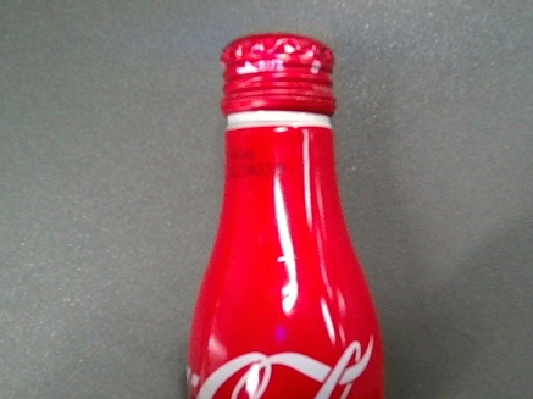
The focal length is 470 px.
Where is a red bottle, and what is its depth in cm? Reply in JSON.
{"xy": [287, 364], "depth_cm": 10.1}
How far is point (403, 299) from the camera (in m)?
0.150
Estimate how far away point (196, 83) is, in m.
0.144
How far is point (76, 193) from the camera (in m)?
0.149
